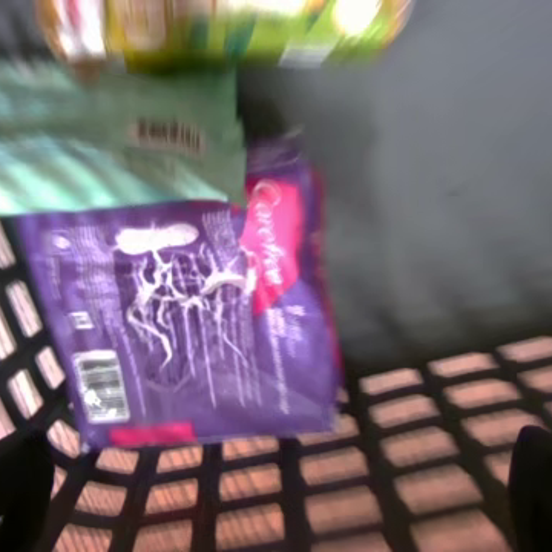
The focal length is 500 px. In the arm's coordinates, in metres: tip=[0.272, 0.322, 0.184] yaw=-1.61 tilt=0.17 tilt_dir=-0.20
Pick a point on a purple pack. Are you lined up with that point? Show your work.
Purple pack: at (181, 289)
Where the gripper would land: (264, 290)
Offset right in the picture ≈ -0.032 m
Offset up in the picture ≈ 0.000 m
Picture right, in the arm's axes = (cos(yaw), sin(yaw)) = (cos(-1.61), sin(-1.61)) = (-0.039, -0.999)
Picture up, in the arm's axes = (-sin(yaw), cos(yaw)) = (0.999, -0.039)
Move = offset right × picture right + offset up × picture up = -0.032 × (-0.039, -0.999) + 0.000 × (0.999, -0.039) = (0.001, 0.032) m
Target = tip + move = (0.272, 0.322) + (0.001, 0.032) = (0.273, 0.354) m
Length of the move = √(0.001² + 0.032²) = 0.032 m
Lined up (within 0.02 m)? 0.032 ≥ 0.02, so no
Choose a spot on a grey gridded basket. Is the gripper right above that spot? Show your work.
Grey gridded basket: at (535, 152)
Where the gripper would land: (264, 290)
Offset right in the picture ≈ 0.131 m
Offset up in the picture ≈ 0.050 m
Picture right, in the arm's axes = (cos(yaw), sin(yaw)) = (cos(-1.61), sin(-1.61)) = (-0.039, -0.999)
Picture up, in the arm's axes = (-sin(yaw), cos(yaw)) = (0.999, -0.039)
Move = offset right × picture right + offset up × picture up = 0.131 × (-0.039, -0.999) + 0.050 × (0.999, -0.039) = (0.045, -0.133) m
Target = tip + move = (0.272, 0.322) + (0.045, -0.133) = (0.317, 0.189) m
Length of the move = √(0.045² + (-0.133)²) = 0.140 m
Lined up (within 0.02 m)? 0.140 ≥ 0.02, so no
